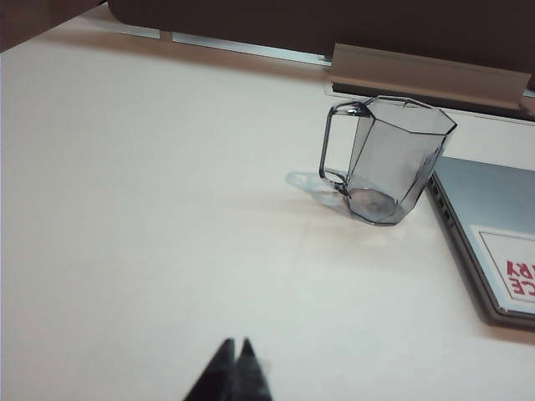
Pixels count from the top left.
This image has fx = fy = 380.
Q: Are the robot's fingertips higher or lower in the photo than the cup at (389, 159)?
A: The robot's fingertips are lower in the photo.
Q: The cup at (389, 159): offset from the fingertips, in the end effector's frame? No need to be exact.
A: The TCP reaches the cup at (389, 159) after a tool-frame translation of 10 centimetres right, 5 centimetres down and 23 centimetres forward.
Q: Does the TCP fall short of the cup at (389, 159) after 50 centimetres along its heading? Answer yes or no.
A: no
